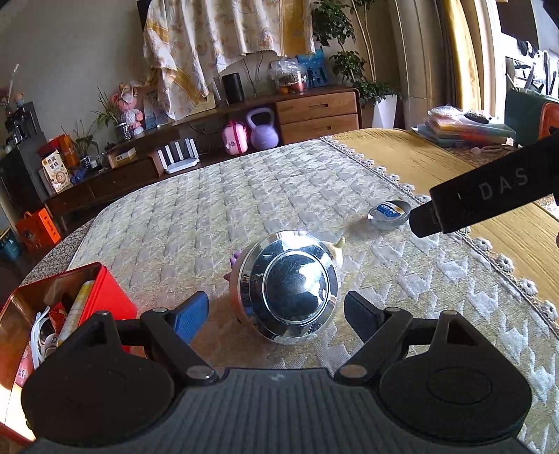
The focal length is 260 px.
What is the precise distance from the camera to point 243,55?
4.560 feet

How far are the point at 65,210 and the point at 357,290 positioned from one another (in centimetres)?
225.0

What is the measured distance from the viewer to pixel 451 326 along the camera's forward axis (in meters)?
0.07

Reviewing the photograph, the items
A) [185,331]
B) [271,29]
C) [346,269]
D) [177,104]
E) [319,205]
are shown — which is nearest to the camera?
[185,331]

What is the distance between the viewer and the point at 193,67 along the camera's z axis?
4.478ft

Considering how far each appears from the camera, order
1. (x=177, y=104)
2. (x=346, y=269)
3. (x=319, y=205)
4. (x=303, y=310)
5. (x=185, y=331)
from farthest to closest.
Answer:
(x=177, y=104), (x=319, y=205), (x=346, y=269), (x=303, y=310), (x=185, y=331)

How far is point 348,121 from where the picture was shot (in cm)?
147.2

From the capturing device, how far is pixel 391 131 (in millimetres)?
515

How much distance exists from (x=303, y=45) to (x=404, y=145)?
4.502 feet

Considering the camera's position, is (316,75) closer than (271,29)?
No

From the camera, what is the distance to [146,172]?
154.5 cm

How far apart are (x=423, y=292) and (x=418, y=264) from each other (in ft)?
0.11

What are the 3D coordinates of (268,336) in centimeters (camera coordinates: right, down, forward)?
(-0.5, 6.1, 14.6)

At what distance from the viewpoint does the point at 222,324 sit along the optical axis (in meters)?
0.20

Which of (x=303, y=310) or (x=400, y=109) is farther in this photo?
(x=400, y=109)

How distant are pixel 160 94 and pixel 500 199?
186.0 cm

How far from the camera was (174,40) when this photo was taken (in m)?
1.26

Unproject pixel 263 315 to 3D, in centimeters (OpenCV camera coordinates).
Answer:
(-0.8, 4.8, 14.6)

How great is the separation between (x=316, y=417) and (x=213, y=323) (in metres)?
0.18

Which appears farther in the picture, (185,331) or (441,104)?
(441,104)

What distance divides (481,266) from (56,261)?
2.066ft

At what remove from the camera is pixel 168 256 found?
296 mm

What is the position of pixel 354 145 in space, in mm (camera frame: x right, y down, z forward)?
(155, -173, 484)
